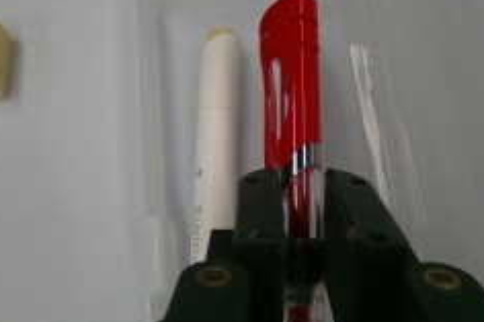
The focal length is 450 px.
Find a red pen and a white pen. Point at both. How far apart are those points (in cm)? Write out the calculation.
Red pen: pixel (288, 25), depth ≈ 9.6 cm
White pen: pixel (216, 181), depth ≈ 12.9 cm
Gap across the image ≈ 3.9 cm
Depth gap = 12.9 - 9.6 = 3.3 cm
Distance = √(gap across the image² + depth gap²) = √(3.9² + 3.3²) = 5.1 cm
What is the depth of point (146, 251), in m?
0.137
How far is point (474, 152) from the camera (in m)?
0.149
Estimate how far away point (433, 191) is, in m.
0.145
